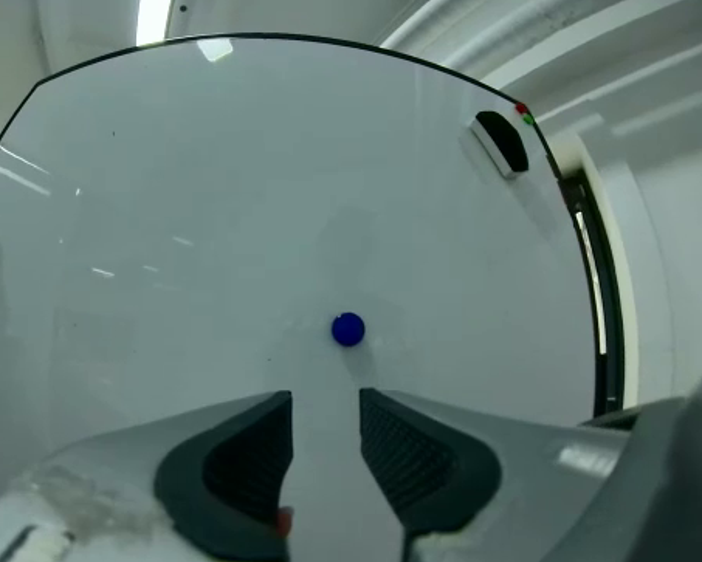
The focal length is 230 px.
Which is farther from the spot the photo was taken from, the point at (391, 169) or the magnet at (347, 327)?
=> It's the point at (391, 169).
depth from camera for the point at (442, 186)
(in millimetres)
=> 275 mm or so.
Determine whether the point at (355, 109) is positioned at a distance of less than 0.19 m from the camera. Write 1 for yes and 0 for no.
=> 0
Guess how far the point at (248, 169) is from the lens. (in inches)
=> Close to 8.4 in.
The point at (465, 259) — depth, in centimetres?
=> Close to 26.1 cm.
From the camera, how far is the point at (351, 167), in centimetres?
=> Close to 24.5 cm.
